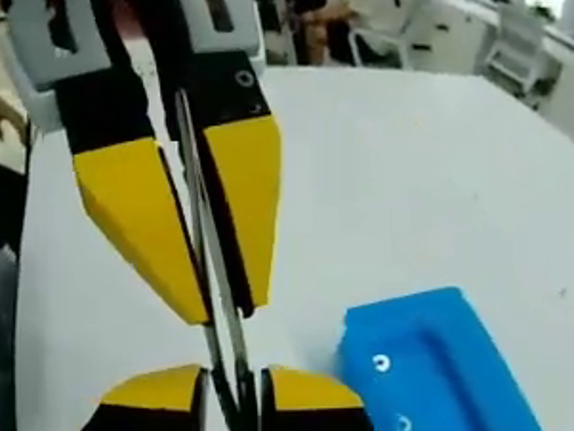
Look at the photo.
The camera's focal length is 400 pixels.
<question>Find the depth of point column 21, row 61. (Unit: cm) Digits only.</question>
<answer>8.2</answer>
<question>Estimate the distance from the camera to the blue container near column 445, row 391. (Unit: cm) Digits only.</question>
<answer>31.4</answer>
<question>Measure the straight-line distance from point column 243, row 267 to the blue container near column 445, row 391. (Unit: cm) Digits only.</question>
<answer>30.2</answer>
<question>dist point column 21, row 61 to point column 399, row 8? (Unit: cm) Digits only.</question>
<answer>235.3</answer>
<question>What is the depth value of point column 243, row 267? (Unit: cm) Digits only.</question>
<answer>9.7</answer>
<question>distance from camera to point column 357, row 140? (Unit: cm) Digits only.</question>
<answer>62.8</answer>
